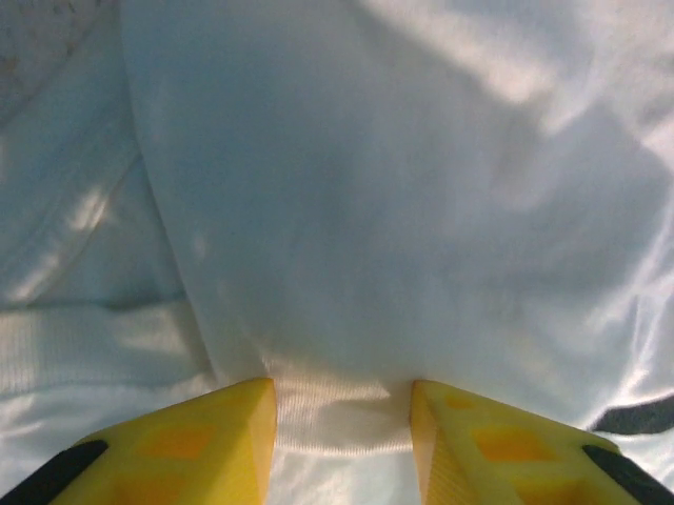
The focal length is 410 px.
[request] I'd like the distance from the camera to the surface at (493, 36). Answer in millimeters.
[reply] 96 millimeters.
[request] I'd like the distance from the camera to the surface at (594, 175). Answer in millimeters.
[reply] 114 millimeters.
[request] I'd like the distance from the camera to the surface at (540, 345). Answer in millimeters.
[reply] 119 millimeters.
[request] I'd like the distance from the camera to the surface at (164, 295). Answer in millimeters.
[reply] 104 millimeters.
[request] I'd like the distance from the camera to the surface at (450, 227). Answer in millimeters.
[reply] 106 millimeters.
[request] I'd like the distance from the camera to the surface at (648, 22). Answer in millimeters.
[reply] 108 millimeters.
